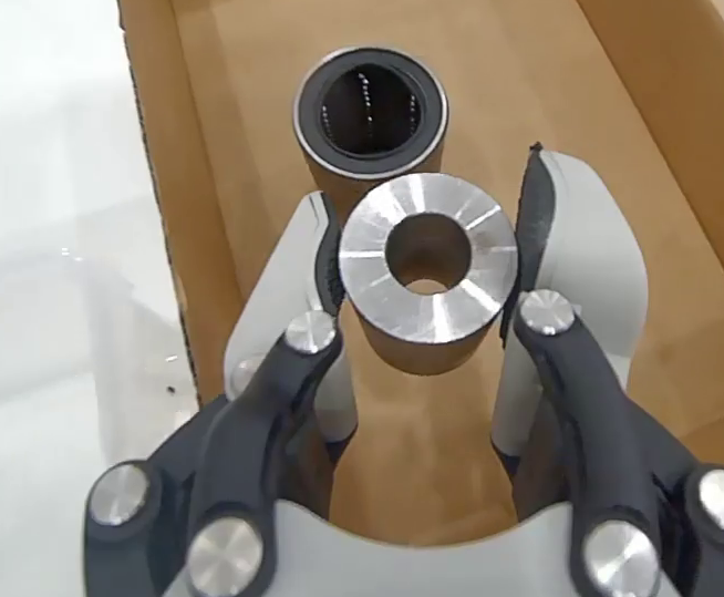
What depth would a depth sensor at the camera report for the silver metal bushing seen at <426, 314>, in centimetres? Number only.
10.6
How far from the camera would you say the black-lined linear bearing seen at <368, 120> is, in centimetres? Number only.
18.5
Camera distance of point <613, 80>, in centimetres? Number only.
22.7
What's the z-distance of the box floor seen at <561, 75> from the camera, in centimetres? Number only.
23.0
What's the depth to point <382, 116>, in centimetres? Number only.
18.3
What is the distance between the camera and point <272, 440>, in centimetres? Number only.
7.9
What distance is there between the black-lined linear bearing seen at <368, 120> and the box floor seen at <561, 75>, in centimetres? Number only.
11.2
